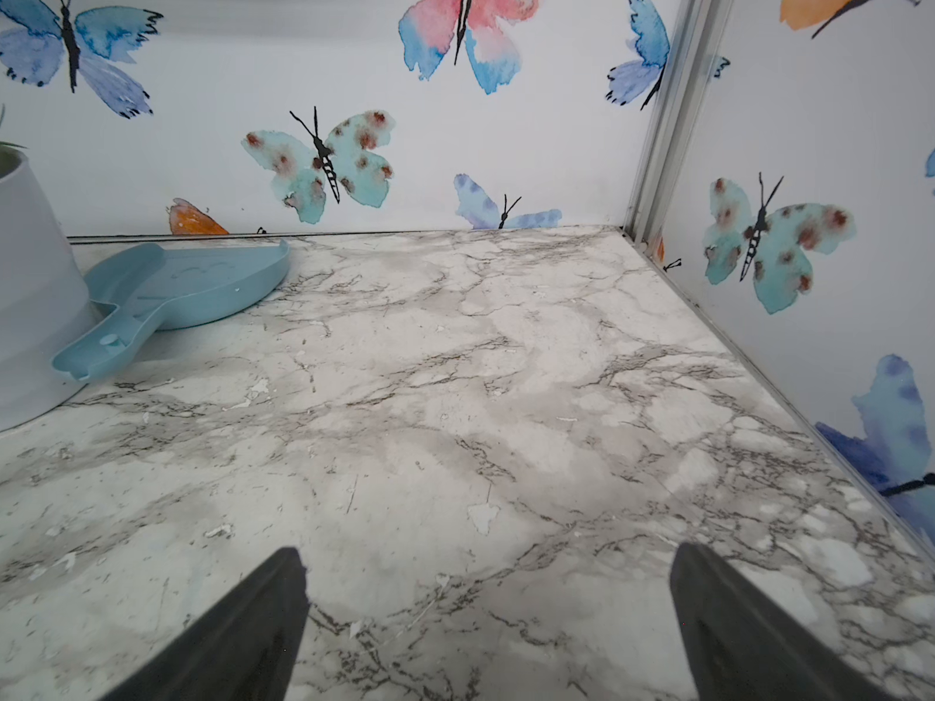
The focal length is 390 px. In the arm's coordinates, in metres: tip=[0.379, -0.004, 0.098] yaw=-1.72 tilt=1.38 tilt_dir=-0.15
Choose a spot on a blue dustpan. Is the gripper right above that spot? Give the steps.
Blue dustpan: pixel (141, 276)
Spot straight below the gripper: (470, 691)
Offset right in the picture ≈ -0.297 m
Offset up in the picture ≈ 0.258 m
Picture right, in the arm's axes = (cos(yaw), sin(yaw)) = (cos(-1.72), sin(-1.72)) = (-0.149, -0.989)
Picture up, in the arm's axes = (-sin(yaw), cos(yaw)) = (0.989, -0.149)
Move = offset right × picture right + offset up × picture up = -0.297 × (-0.149, -0.989) + 0.258 × (0.989, -0.149) = (0.299, 0.255) m
Goal = tip + move = (0.379, -0.004) + (0.299, 0.255) = (0.678, 0.251) m
Length of the move = √(0.299² + 0.255²) = 0.393 m
Lined up (within 0.02 m)? 0.393 ≥ 0.02, so no
